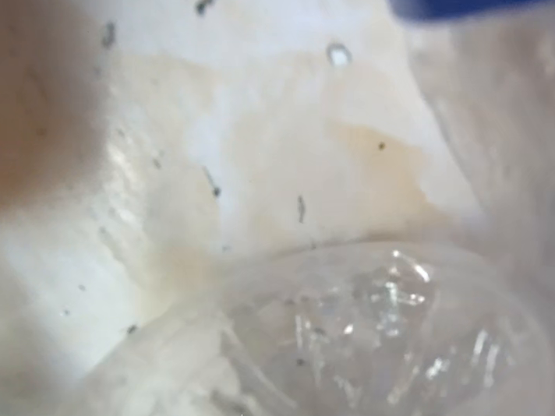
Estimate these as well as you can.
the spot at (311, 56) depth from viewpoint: 76 mm.
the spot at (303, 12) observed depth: 74 mm.
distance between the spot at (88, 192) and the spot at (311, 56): 37 mm.
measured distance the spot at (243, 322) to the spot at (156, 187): 24 mm.
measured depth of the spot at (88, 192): 84 mm.
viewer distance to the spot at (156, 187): 83 mm.
